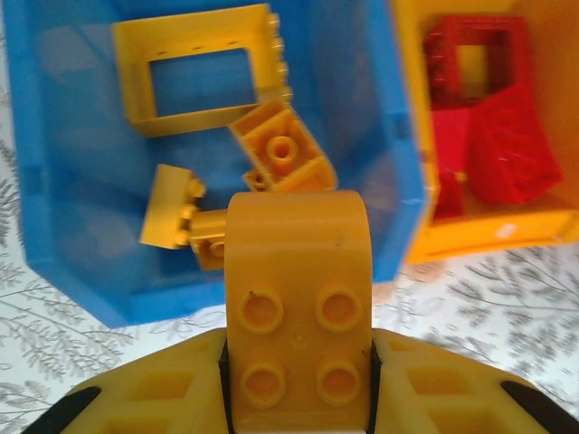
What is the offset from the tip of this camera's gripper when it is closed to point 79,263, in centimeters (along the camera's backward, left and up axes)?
(-4.9, 8.9, 1.6)

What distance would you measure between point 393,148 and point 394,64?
0.114 feet

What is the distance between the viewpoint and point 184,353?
76mm

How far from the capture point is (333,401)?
7.4 cm

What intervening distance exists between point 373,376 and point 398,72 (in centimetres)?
11.5

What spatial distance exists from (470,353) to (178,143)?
0.249 metres

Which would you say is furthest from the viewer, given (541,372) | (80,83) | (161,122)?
(541,372)

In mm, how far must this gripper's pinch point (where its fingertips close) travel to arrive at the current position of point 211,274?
147

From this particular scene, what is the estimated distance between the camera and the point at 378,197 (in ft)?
0.517

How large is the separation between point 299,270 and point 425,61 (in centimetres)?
22.2

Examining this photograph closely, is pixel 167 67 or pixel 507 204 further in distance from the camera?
pixel 167 67

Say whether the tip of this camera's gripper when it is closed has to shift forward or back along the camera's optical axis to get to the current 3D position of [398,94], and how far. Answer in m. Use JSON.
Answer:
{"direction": "forward", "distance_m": 0.046}

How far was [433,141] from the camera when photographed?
20.3 centimetres

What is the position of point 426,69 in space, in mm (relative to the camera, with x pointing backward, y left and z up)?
(-240, -92, 102)

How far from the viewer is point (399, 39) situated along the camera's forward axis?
0.178 metres

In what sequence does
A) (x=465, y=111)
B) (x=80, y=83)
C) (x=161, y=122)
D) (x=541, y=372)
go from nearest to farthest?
1. (x=80, y=83)
2. (x=465, y=111)
3. (x=161, y=122)
4. (x=541, y=372)

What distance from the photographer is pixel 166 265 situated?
0.234 meters

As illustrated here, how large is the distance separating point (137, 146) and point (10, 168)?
0.095 meters

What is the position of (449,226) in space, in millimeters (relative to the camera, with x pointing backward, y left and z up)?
(-204, -91, -5)

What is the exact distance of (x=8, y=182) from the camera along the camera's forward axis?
0.777ft

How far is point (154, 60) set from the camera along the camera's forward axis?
9.52 inches

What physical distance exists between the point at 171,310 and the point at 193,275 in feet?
0.175

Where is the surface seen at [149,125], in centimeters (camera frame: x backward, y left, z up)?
(-22.1, 9.0, 5.8)

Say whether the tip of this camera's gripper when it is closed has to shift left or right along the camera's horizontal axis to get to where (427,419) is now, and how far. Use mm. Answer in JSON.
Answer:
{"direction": "right", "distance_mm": 19}

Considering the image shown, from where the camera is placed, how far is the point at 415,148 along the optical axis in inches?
5.40

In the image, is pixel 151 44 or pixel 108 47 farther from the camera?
pixel 151 44

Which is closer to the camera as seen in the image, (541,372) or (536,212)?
(536,212)
